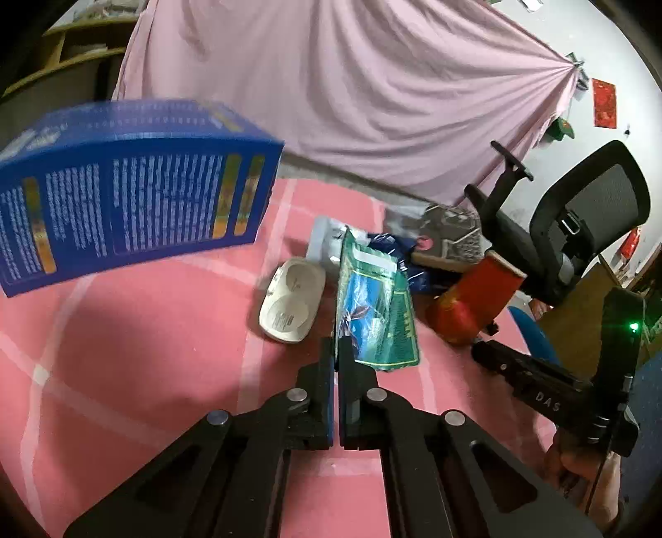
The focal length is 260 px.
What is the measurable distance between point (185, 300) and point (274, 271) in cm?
6.6

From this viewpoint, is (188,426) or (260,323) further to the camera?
(260,323)

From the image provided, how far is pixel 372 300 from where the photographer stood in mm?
139

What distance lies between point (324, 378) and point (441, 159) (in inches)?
46.06

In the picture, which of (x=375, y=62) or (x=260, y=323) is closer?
(x=260, y=323)

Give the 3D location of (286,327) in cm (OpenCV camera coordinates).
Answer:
(-2.6, 2.6, 13.7)

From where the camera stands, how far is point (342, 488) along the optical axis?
0.310ft

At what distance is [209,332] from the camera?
0.404 ft

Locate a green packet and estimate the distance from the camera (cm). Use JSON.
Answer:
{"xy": [375, 306], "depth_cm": 13.9}

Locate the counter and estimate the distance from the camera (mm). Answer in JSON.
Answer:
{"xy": [145, 352], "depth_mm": 98}

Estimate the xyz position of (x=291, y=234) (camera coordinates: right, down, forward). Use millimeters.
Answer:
(-34, -38, 210)

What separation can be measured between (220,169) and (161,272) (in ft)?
0.233

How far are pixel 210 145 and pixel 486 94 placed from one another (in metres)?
1.188

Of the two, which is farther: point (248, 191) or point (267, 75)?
point (267, 75)

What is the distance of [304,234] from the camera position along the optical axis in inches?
8.59

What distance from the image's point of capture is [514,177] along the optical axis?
0.572 m

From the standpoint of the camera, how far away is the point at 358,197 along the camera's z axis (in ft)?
1.074

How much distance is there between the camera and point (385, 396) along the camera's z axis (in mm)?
77

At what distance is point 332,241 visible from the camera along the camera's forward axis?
17.4cm
